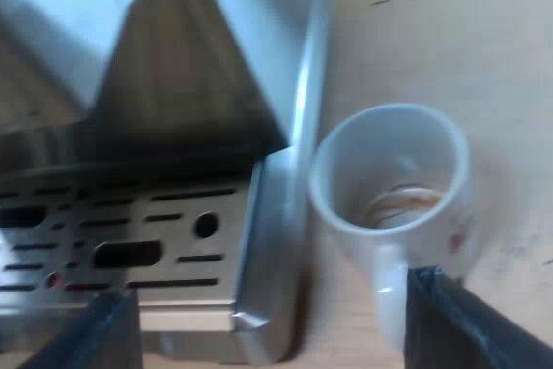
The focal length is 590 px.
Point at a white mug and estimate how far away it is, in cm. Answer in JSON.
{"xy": [391, 176], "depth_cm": 38.5}
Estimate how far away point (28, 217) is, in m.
0.459
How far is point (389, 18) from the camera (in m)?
0.509
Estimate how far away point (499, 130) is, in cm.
41.4
